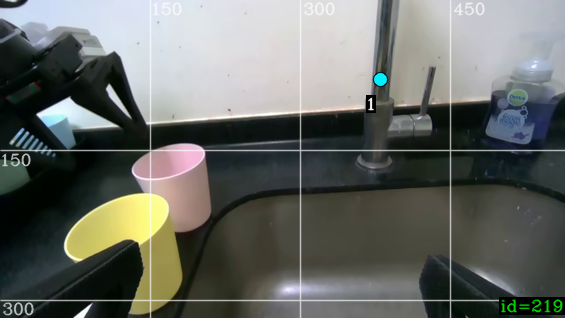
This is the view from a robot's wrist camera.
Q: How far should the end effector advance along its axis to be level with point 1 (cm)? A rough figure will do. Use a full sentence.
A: Moving straight along its axis, the tool tip reaches the level of point 1 after 30 centimetres.
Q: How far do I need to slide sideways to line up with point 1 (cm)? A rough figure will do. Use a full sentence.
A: Taken left-right from the claw, point 1 is located 12 centimetres right.
